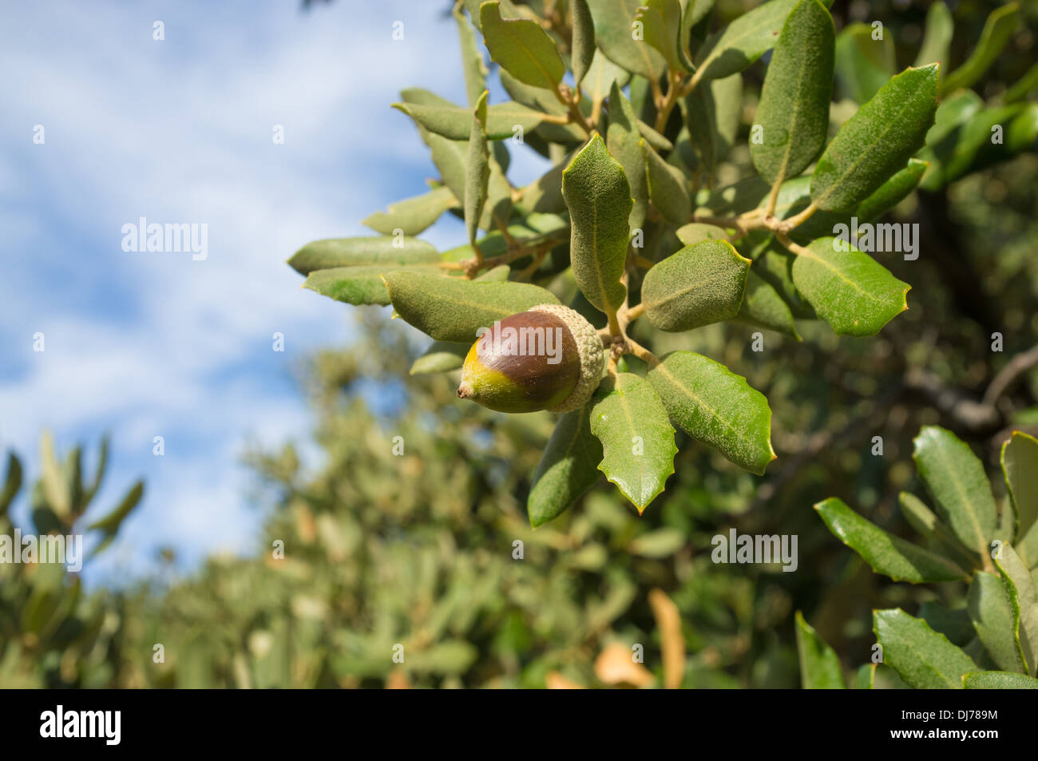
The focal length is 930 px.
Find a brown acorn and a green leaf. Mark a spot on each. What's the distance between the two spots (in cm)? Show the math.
Brown acorn: pixel (535, 362), depth: about 16.7 cm
Green leaf: pixel (598, 224), depth: about 17.1 cm
Difference across the image: about 2.8 cm
Depth difference = 17.1 - 16.7 = 0.4 cm
Total distance = sqrt(difference across the image^2 + depth difference^2) = sqrt(2.8^2 + 0.4^2) = 2.8 cm
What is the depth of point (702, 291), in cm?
17.0
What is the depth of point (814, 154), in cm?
19.4
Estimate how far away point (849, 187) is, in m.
0.186
